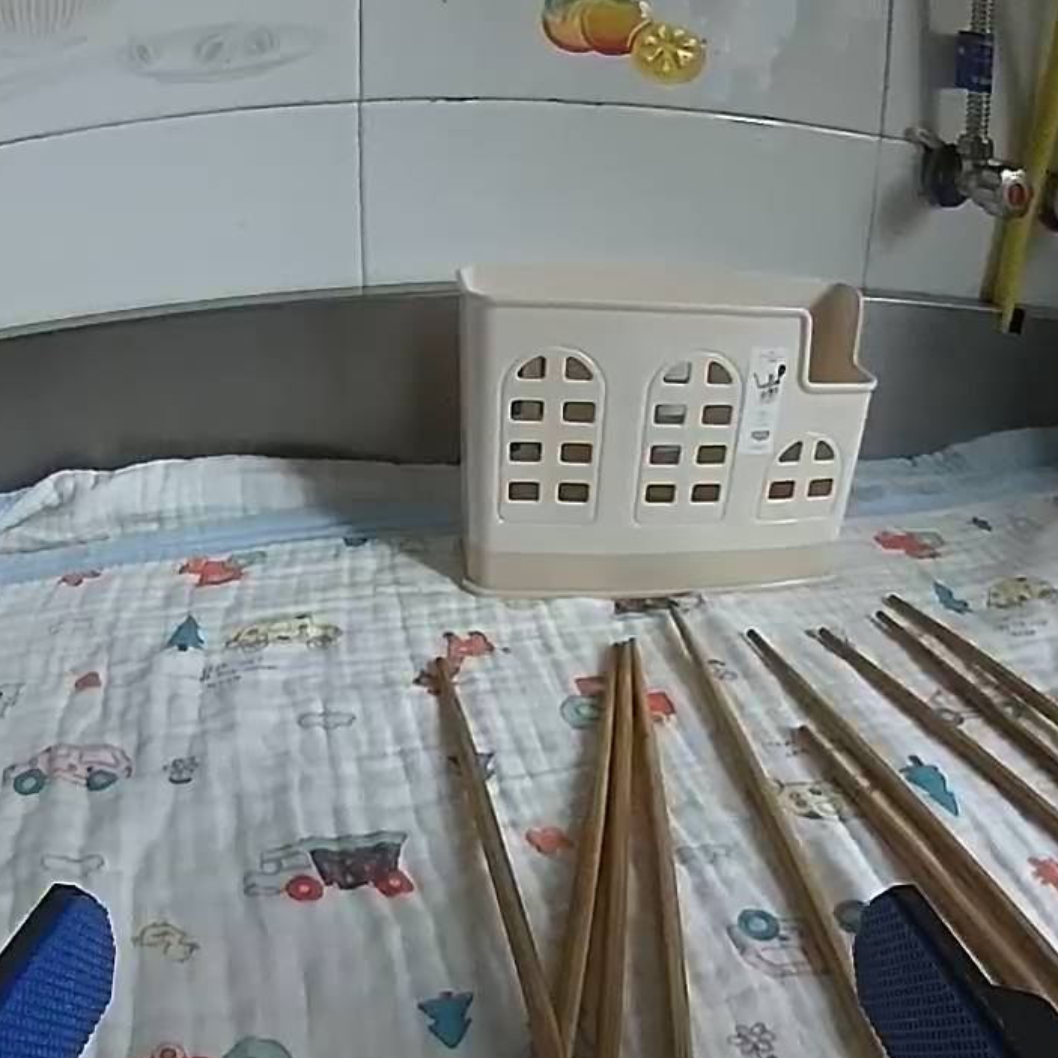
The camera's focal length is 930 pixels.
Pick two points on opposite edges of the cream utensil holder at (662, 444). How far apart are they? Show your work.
Actual span ≈ 15.3 cm
Edge pixels: (664, 591), (669, 273)
Span in pixels = √((669 - 664)² + (591 - 273)²) = 318 px
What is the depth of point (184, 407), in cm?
47.9
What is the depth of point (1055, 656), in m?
0.397
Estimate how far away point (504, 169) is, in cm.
47.2
